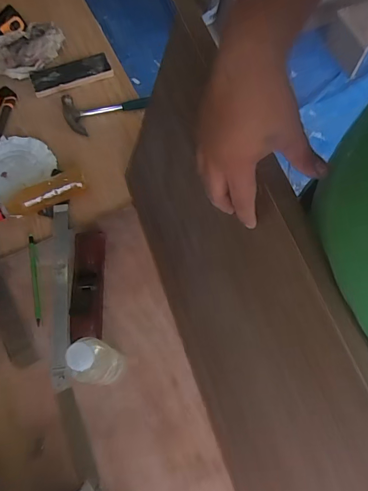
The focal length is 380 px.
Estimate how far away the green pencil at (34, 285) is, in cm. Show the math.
Edge pixels: (31, 235), (40, 325)
Actual size across the line of sight: about 16.1 cm
Apparent size = sqrt((40 - 31)^2 + (325 - 235)^2) = 90 px
Distance from the camera = focal length * actual size / apparent size = 380 * 16.1 / 90 = 68.0 cm
